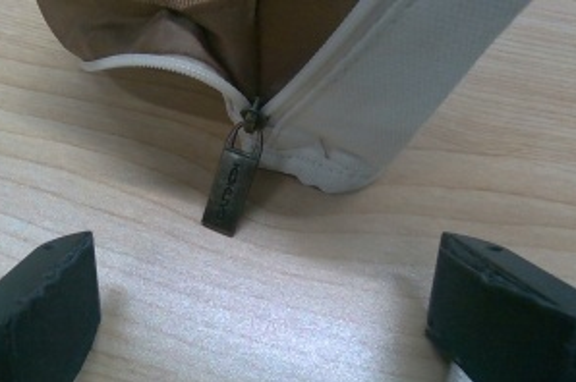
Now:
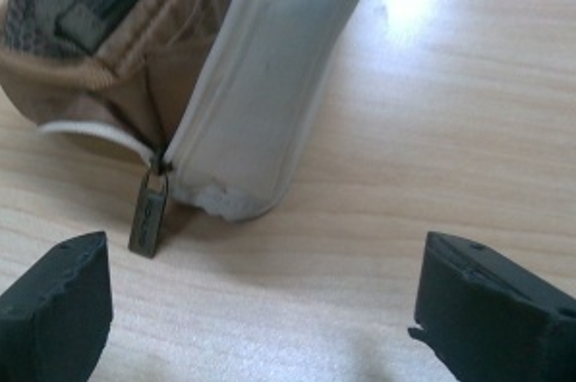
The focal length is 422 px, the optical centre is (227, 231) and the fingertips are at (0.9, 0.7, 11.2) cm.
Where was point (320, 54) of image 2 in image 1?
out of view
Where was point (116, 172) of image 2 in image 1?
[178, 125]
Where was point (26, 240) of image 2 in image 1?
[70, 206]
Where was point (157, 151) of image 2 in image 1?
[253, 100]
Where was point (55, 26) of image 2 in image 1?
out of view
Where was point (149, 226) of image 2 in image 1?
[233, 196]
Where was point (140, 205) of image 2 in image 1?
[222, 168]
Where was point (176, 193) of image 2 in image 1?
[264, 156]
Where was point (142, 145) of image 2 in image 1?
[235, 90]
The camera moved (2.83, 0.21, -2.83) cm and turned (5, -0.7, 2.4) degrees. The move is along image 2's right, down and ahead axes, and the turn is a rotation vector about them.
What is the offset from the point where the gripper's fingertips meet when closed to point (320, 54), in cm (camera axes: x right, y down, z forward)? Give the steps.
In image 1: out of view, so can't triangulate
Depth ≈ 9.4 cm
Right of the camera = (x - centre x) · depth / focal length = (320 - 227) · 9.4 / 422 = 2.1 cm
Down from the camera = (y - centre y) · depth / focal length = (54 - 231) · 9.4 / 422 = -3.9 cm
From the fingertips = (right, down, depth) - fingertips = (2.1, -3.9, 9.4) - (0.9, 0.7, 11.2) = (1.2, -4.6, -1.8) cm
Is that point where the fingertips would close? no
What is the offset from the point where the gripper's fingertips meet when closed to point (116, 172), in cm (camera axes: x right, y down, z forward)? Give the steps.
In image 1: (178, 125)
Lens distortion: small
With the camera's turn undone = (178, 125) rotated by (-5, 0.7, -2.4) degrees = (180, 165)
Shift in x = 180 - 116 = 64 px
Pixels from centre = 180 - 227 = -47 px
Depth = (focal length · move right - pixels from centre · move ahead) / shift = (422 · 2.83 - (-47) · (-2.83)) / 64 = (1194.26 - 133.01) / 64 = 1061.25 / 64 = 16.6 cm
Right of the camera = (x - centre x) · depth / focal length = (116 - 227) · 16.6 / 422 = -4.4 cm
Down from the camera = (y - centre y) · depth / focal length = (172 - 231) · 16.6 / 422 = -2.3 cm
From the fingertips = (right, down, depth) - fingertips = (-4.4, -2.3, 16.6) - (0.9, 0.7, 11.2) = (-5.3, -3.0, 5.4) cm
Is that point where the fingertips would close? no
